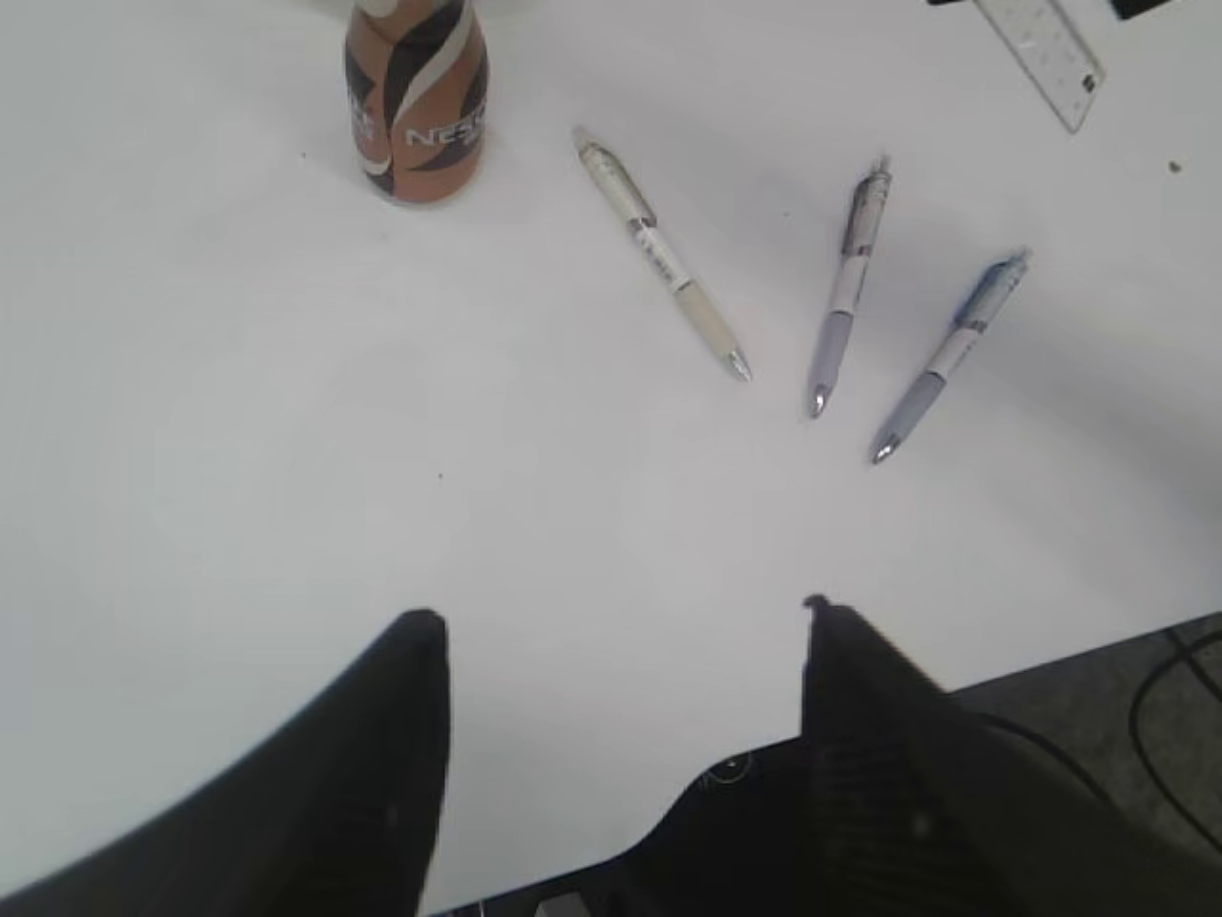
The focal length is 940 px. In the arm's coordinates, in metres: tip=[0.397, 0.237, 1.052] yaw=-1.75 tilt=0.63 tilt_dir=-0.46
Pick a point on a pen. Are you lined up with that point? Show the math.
Pen: pixel (608, 172)
Where the gripper would land if it went straight down: (481, 658)
Offset right in the image ≈ 0.051 m
Offset up in the image ≈ 0.229 m
Image right, in the arm's axes = (cos(yaw), sin(yaw)) = (cos(-1.75), sin(-1.75)) = (-0.178, -0.984)
Image up, in the arm's axes = (-sin(yaw), cos(yaw)) = (0.984, -0.178)
Move = offset right × image right + offset up × image up = 0.051 × (-0.178, -0.984) + 0.229 × (0.984, -0.178) = (0.216, -0.091) m
Goal = tip + move = (0.397, 0.237) + (0.216, -0.091) = (0.613, 0.146) m
Length of the move = √(0.216² + (-0.091)²) = 0.234 m
Lined up (within 0.02 m)? 0.234 ≥ 0.02, so no
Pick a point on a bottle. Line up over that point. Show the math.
Bottle: pixel (413, 52)
Where the gripper would land if it went straight down: (481, 658)
Offset right in the image ≈ -0.040 m
Offset up in the image ≈ 0.213 m
Image right, in the arm's axes = (cos(yaw), sin(yaw)) = (cos(-1.75), sin(-1.75)) = (-0.178, -0.984)
Image up, in the arm's axes = (-sin(yaw), cos(yaw)) = (0.984, -0.178)
Move = offset right × image right + offset up × image up = -0.040 × (-0.178, -0.984) + 0.213 × (0.984, -0.178) = (0.217, 0.001) m
Goal = tip + move = (0.397, 0.237) + (0.217, 0.001) = (0.614, 0.238) m
Length of the move = √(0.217² + 0.001²) = 0.217 m
Lined up to begin with (within 0.02 m)? 0.217 ≥ 0.02, so no
